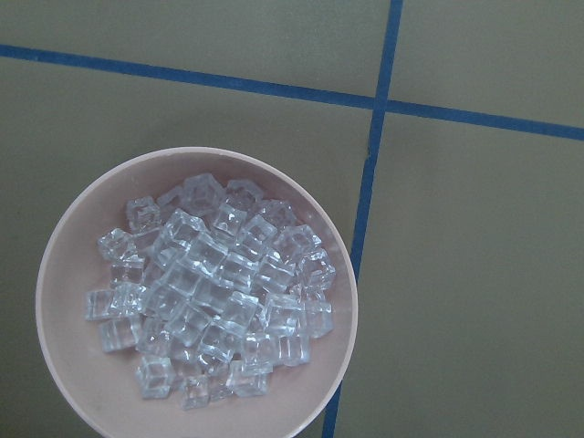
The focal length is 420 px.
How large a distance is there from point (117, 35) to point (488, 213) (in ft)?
1.128

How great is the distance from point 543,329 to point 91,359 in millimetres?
358

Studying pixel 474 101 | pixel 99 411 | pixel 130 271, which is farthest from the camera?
pixel 474 101

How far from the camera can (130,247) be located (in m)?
0.311

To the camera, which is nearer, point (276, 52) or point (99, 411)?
point (99, 411)

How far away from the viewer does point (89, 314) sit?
0.994 ft

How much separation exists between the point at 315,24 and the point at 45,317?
29.5 cm

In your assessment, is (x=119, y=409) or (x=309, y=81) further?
(x=309, y=81)

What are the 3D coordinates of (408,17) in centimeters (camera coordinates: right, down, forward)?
(9.5, -16.4, 34.6)

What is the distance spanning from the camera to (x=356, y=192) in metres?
0.353

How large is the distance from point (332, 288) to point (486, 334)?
6.13 inches

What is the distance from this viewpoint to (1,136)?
1.172 ft

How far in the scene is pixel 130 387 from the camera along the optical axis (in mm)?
307

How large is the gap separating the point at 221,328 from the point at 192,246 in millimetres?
62

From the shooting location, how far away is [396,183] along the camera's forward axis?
13.86 inches

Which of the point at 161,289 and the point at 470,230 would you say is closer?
the point at 161,289

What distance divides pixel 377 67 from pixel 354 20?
42 mm

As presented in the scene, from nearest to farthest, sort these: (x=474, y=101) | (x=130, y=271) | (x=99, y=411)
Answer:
(x=99, y=411) → (x=130, y=271) → (x=474, y=101)

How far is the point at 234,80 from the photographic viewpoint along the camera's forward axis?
0.351 m

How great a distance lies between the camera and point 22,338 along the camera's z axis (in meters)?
0.365

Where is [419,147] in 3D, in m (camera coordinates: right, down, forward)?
(0.105, -0.058, 0.350)

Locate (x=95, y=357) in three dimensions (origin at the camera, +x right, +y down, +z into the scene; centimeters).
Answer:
(-14.1, 10.0, 30.1)

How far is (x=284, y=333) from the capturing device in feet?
0.993
